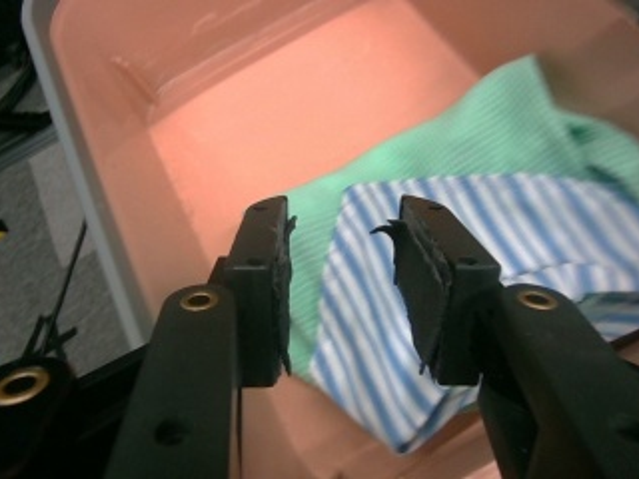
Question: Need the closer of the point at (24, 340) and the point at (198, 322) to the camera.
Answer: the point at (198, 322)

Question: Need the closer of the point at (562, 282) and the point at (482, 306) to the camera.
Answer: the point at (482, 306)

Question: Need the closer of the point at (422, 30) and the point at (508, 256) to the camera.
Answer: the point at (508, 256)

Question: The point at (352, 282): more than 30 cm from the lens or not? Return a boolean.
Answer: false

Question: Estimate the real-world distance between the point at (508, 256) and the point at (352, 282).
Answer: 6.3 cm

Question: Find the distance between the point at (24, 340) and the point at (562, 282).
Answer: 121.0 cm

